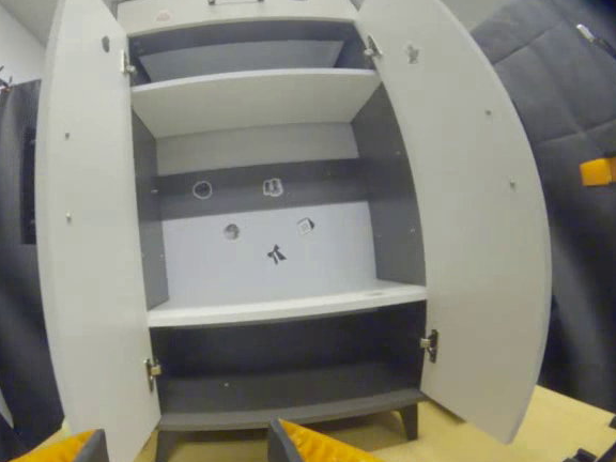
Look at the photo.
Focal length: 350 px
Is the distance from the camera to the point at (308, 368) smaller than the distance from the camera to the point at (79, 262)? no
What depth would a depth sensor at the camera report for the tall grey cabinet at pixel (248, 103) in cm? 70.4
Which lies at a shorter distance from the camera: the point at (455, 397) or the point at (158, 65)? point at (455, 397)
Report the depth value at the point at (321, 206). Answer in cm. 85.5
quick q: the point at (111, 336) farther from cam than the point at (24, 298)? no
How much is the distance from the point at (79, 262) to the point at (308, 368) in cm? 60.4
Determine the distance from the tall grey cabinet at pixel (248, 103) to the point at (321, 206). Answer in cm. 32.9
